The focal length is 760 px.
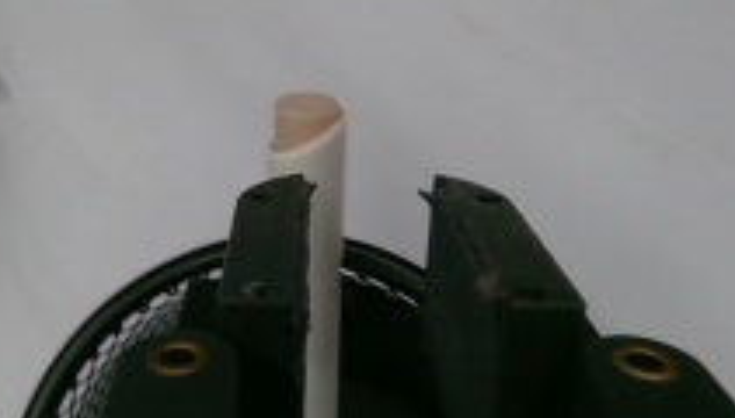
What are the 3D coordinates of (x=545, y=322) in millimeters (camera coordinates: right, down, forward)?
(17, 11, 74)

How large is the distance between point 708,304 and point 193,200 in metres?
0.162

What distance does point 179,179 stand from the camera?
25.3 cm

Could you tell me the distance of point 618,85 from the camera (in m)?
0.266

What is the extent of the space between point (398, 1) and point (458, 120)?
0.055 metres

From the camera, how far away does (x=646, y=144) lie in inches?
10.11

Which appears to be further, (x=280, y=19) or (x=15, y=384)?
(x=280, y=19)

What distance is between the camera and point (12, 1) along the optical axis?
28.7 centimetres

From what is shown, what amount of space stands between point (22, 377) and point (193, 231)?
0.069 metres

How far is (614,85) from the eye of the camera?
26.6 centimetres

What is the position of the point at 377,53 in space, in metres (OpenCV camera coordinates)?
(0.003, -0.056, 0.273)

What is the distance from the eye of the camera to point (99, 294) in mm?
236

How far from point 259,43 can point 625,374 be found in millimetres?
227

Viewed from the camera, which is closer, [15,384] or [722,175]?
[15,384]

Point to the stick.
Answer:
[311, 134]

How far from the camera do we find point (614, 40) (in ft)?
0.900

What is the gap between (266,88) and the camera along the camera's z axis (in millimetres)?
267
